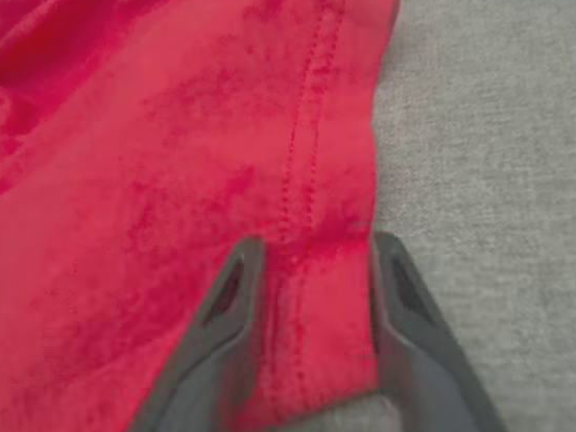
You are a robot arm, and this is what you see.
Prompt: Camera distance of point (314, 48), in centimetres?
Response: 12.3

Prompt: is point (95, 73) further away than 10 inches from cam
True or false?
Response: false

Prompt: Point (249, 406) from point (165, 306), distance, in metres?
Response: 0.023

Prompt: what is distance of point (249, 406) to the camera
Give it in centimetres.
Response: 8.9

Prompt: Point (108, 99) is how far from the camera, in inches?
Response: 4.8

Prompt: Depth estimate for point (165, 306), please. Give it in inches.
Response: 3.7

